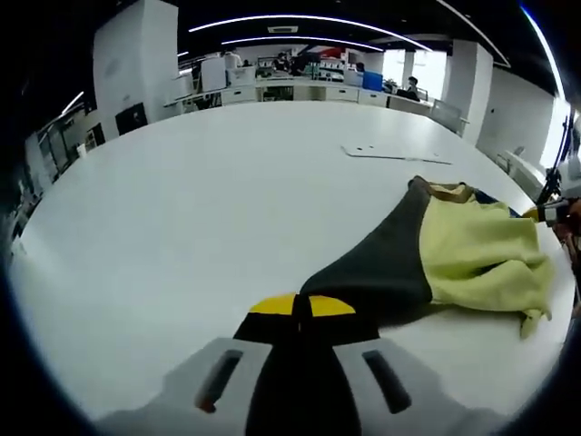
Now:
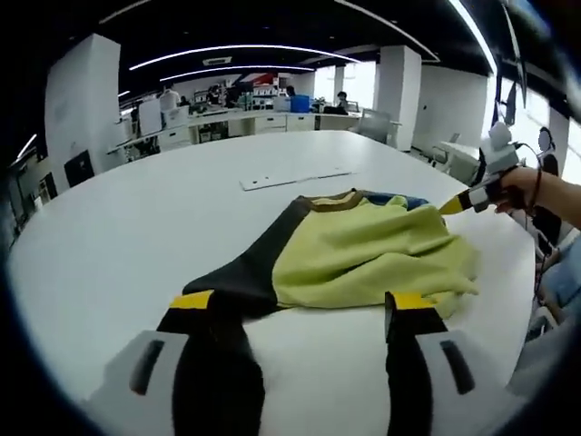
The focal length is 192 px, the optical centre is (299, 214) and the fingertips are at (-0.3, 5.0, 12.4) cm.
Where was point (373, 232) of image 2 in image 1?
[496, 234]
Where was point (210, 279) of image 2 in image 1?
[351, 264]
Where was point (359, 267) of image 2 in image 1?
[493, 269]
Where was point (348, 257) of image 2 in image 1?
[482, 256]
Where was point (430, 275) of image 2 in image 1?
[532, 290]
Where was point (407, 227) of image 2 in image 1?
[518, 234]
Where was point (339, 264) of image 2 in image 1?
[477, 263]
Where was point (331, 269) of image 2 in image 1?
[473, 266]
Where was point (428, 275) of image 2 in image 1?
[532, 290]
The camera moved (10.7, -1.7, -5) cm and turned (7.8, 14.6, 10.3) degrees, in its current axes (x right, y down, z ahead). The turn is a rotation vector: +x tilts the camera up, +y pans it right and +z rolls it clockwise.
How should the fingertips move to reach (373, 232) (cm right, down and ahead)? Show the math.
In image 1: (496, 234)
Lens distortion: too large to triangulate
Estimated depth ~ 24.4 cm
Right of the camera ~ 9.9 cm
Down from the camera ~ 2.5 cm
Offset = (right, down, depth) - fingertips = (9.9, 2.5, 24.4) - (-0.3, 5.0, 12.4) = (10.2, -2.5, 12.0) cm
Would the fingertips close on that exact spot? no
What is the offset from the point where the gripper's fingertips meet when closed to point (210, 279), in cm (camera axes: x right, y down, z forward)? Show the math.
In image 1: (351, 264)
Lens distortion: too large to triangulate
Estimated depth ~ 17.4 cm
Right of the camera ~ -9.2 cm
Down from the camera ~ 6.7 cm
Offset = (right, down, depth) - fingertips = (-9.2, 6.7, 17.4) - (-0.3, 5.0, 12.4) = (-8.9, 1.7, 5.0) cm
Would the fingertips close on that exact spot? no
